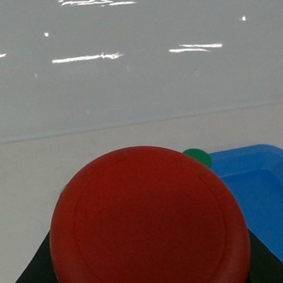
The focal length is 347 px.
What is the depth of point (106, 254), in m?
0.064
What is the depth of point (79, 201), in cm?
7.0
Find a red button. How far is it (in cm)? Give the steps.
Location: (150, 230)
Endpoints: (50, 228), (247, 228)
Size in the image = 247 - 50 = 197 px
Actual size ≈ 3.9 cm
Depth = focal length · actual size / size in the image = 347 · 3.9 / 197 = 6.9 cm
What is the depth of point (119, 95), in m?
0.612
